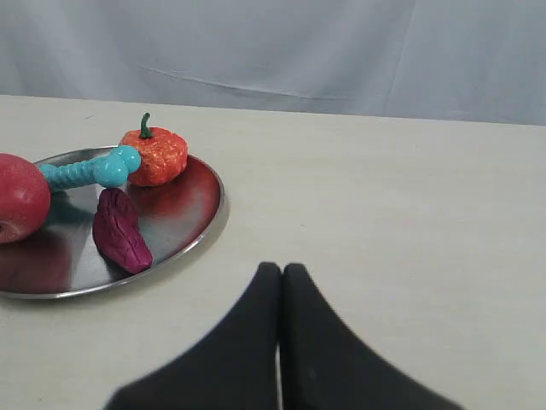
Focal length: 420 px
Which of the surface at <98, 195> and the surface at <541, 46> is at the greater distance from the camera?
the surface at <541, 46>

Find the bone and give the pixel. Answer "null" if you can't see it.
<86, 171>

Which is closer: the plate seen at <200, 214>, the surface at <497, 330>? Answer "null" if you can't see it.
the surface at <497, 330>

